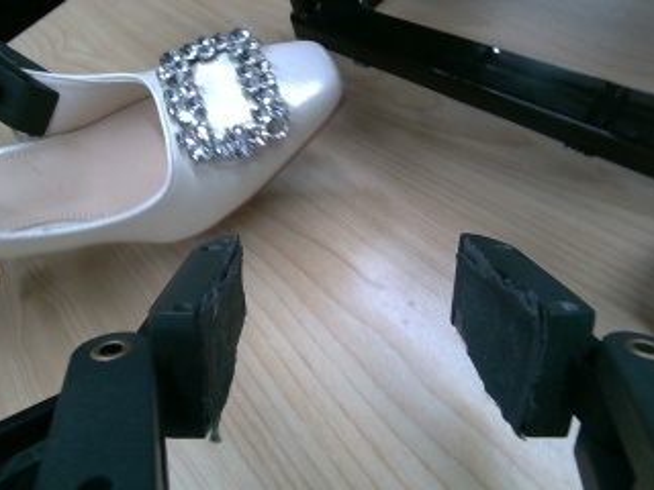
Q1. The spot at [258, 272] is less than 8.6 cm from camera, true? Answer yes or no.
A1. No

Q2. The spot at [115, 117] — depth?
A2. About 19.2 cm

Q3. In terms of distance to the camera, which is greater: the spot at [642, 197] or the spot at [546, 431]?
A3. The spot at [642, 197]

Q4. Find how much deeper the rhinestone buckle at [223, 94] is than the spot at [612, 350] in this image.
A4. About 9.6 cm

